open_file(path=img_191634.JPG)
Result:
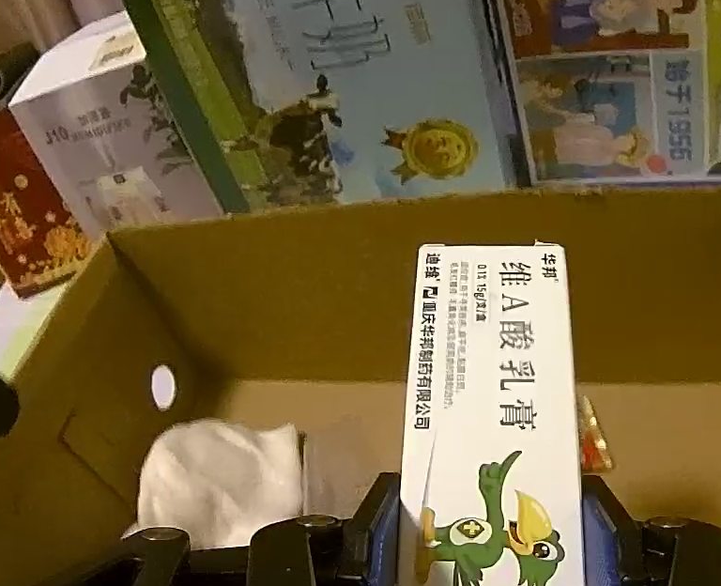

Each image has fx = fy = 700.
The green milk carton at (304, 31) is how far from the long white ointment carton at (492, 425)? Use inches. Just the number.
12.5
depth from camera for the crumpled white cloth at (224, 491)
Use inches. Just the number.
13.5
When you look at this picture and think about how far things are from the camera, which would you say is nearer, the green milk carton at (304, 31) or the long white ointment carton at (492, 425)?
long white ointment carton
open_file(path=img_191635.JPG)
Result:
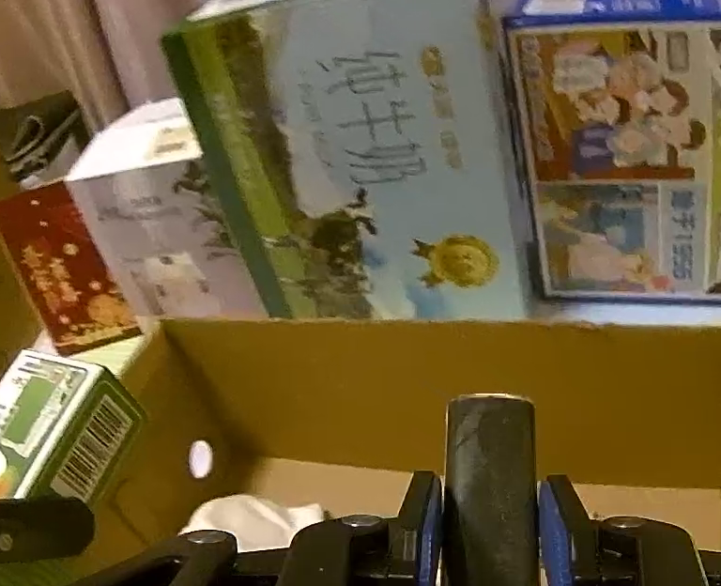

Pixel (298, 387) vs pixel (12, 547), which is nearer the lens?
pixel (12, 547)
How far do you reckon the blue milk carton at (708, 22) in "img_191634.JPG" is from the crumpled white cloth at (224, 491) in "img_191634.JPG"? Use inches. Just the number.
14.9
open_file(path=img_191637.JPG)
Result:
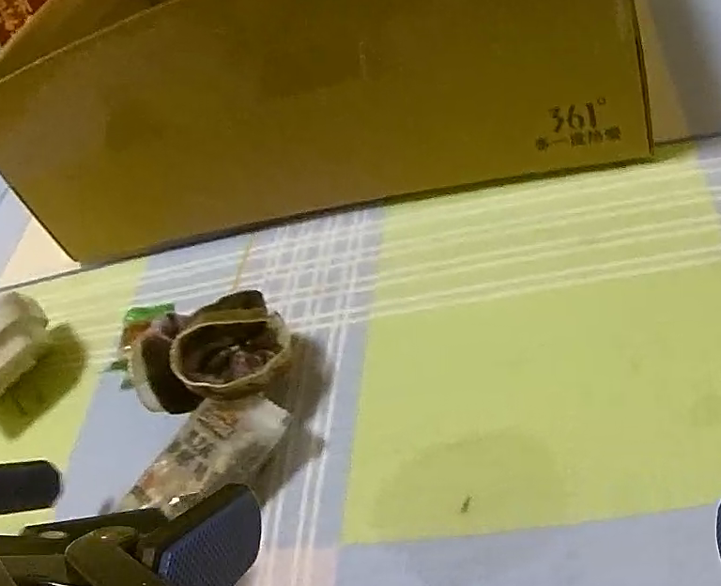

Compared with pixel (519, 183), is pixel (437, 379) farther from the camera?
No.
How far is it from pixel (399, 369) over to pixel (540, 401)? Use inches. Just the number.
2.3
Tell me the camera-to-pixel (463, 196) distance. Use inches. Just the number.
12.7
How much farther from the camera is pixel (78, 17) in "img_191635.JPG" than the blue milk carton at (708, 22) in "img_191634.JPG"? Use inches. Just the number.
42.4
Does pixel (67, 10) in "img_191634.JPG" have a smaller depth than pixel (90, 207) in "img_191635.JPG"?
No.
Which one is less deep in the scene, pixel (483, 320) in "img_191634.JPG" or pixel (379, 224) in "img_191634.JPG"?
pixel (483, 320) in "img_191634.JPG"
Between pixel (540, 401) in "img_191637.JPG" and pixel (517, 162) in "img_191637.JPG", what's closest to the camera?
pixel (540, 401) in "img_191637.JPG"
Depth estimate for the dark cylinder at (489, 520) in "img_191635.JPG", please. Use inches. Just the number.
5.2
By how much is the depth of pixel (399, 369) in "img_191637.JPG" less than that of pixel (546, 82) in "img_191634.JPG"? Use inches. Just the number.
6.2
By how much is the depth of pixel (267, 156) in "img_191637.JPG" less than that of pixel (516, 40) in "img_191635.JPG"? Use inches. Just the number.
3.5
